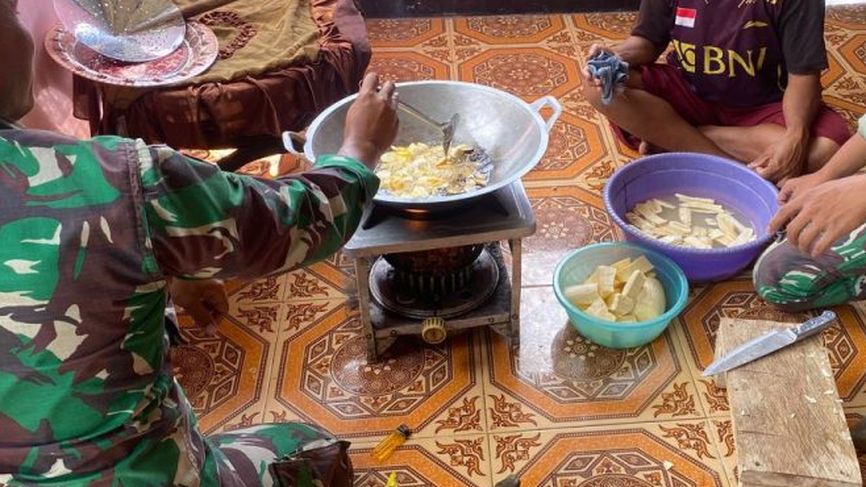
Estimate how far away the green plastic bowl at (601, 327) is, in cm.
234.8
